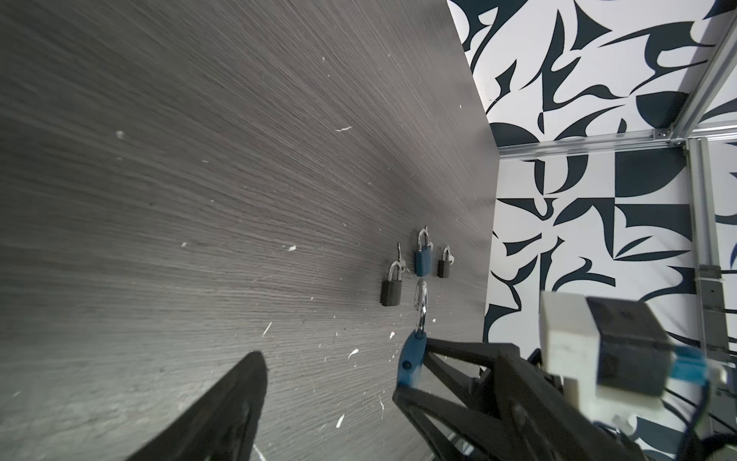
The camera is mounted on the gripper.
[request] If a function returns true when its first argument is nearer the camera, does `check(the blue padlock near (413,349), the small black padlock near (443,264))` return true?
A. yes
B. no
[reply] A
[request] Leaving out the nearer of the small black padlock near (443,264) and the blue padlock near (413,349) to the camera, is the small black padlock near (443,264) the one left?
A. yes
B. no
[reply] A
